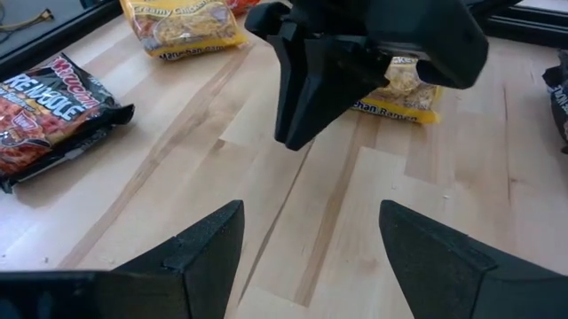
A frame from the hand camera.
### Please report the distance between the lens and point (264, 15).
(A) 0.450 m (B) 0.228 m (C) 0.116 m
(B)

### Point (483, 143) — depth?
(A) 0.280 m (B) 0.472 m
(A)

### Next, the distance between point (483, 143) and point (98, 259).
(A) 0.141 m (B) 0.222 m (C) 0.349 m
(C)

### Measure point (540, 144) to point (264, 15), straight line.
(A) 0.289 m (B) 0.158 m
(A)

